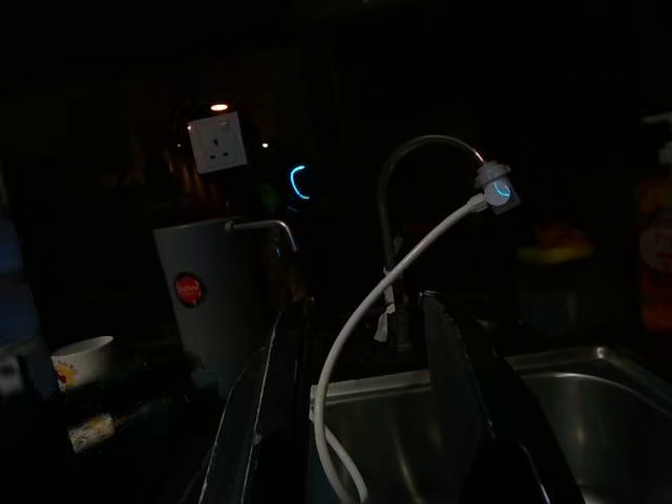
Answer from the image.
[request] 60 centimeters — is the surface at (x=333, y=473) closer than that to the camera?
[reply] yes
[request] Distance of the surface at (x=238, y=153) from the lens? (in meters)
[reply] roughly 0.65 meters
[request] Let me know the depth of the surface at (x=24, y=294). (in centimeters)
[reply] roughly 65 centimeters
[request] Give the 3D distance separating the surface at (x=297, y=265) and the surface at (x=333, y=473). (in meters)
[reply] roughly 0.27 meters
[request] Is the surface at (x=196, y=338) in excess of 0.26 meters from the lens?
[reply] yes
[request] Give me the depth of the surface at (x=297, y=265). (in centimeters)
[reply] roughly 61 centimeters
